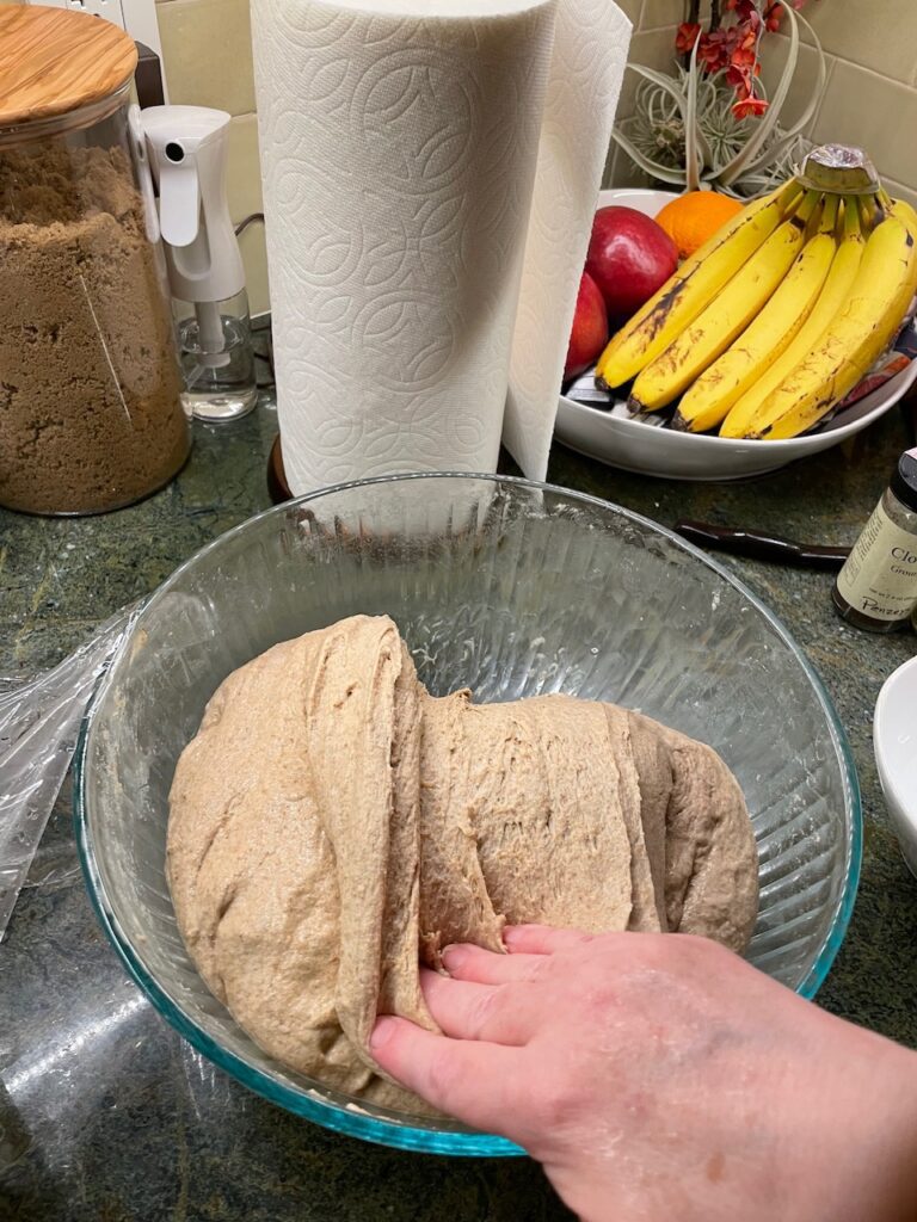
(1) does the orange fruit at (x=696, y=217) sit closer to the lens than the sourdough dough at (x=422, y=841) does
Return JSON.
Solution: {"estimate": false}
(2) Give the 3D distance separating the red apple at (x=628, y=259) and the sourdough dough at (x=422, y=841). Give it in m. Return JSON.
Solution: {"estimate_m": 0.450}
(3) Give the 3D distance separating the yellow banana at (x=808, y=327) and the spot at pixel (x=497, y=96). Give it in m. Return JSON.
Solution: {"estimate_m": 0.319}
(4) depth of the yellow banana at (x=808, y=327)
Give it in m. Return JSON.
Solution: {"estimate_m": 0.751}
